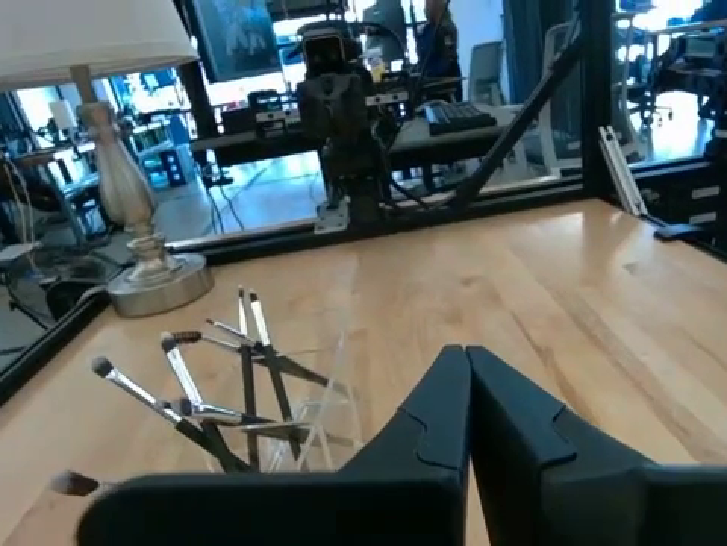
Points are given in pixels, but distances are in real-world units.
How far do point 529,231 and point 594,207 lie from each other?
12.2cm

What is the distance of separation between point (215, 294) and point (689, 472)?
26.11 inches

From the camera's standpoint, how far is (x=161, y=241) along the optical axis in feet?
2.194

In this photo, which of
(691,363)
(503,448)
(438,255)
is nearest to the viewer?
(503,448)

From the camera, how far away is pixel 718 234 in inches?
29.26

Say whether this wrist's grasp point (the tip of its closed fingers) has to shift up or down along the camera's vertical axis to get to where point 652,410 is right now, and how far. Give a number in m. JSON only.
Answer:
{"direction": "down", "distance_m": 0.069}

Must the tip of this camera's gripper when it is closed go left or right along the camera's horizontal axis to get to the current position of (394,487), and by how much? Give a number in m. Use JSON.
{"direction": "left", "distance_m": 0.019}

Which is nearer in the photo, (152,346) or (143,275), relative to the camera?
(152,346)

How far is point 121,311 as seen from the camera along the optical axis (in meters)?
0.643

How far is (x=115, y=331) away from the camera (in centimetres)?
60.9

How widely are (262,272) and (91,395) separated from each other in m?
0.280

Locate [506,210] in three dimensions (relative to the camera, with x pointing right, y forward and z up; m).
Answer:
(0.220, 0.735, 0.096)

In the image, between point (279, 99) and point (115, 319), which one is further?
point (279, 99)

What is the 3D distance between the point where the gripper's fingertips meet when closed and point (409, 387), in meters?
0.287

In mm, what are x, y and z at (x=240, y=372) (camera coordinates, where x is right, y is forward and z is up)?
(-112, 465, -92)

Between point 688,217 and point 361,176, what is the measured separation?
524 mm

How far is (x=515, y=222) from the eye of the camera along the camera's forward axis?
690 millimetres

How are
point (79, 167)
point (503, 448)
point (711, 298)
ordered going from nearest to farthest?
point (503, 448) < point (711, 298) < point (79, 167)

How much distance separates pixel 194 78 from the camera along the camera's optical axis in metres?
1.050

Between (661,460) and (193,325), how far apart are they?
489 millimetres

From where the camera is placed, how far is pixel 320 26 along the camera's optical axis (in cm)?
57.2

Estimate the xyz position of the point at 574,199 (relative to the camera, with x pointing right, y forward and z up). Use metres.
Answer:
(0.323, 0.722, 0.112)

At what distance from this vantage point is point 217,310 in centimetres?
61.0

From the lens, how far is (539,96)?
679 mm

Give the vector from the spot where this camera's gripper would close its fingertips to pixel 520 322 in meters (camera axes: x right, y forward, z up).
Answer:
(0.123, 0.332, -0.025)

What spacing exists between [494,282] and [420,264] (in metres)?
0.117

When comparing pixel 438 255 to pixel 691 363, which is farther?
pixel 438 255
